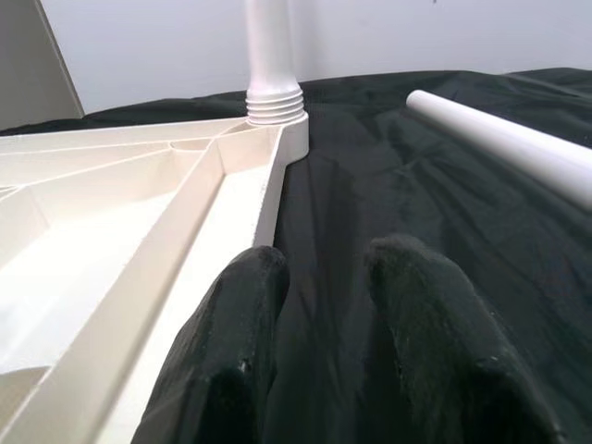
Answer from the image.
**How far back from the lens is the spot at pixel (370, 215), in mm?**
Estimated at 236 millimetres.

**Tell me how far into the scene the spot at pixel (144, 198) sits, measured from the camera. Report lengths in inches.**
Roughly 11.3 inches.

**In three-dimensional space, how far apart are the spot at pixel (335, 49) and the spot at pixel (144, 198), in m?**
Looks like 0.367 metres.

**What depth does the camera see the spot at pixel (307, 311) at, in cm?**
Depth: 16.4 centimetres.

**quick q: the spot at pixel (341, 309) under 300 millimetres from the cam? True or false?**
True

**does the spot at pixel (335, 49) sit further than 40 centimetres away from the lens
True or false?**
True

